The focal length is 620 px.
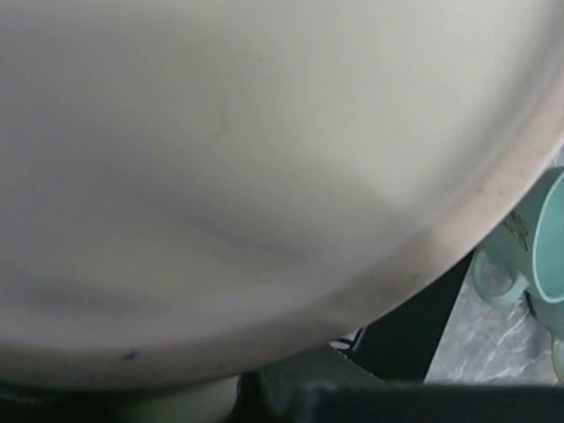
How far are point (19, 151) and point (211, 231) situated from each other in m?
0.021

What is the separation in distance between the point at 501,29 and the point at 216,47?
30mm

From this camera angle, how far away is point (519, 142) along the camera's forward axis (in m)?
0.066

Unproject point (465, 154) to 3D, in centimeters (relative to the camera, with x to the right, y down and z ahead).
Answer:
(1.9, -0.6, 6.6)

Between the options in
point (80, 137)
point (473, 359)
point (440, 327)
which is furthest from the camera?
point (473, 359)

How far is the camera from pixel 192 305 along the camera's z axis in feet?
0.208

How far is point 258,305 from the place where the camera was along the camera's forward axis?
6.4 cm

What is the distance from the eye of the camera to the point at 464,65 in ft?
0.214

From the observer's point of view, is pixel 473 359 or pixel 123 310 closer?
pixel 123 310

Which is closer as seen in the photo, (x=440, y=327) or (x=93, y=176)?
(x=93, y=176)

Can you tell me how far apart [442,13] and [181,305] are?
4.0 cm

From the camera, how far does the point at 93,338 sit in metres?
0.061

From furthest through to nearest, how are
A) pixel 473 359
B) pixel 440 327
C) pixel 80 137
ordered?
pixel 473 359 → pixel 440 327 → pixel 80 137

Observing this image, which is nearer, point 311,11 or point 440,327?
point 311,11

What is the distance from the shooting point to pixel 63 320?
0.061 m

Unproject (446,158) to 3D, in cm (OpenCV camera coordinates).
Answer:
(1.7, -0.6, 6.6)

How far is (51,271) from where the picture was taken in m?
0.062

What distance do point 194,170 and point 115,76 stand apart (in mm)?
12

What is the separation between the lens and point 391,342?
352 mm

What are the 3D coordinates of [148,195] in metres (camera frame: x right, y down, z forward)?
(-0.014, -0.002, 0.062)

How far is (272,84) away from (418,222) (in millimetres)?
21

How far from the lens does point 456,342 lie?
472mm
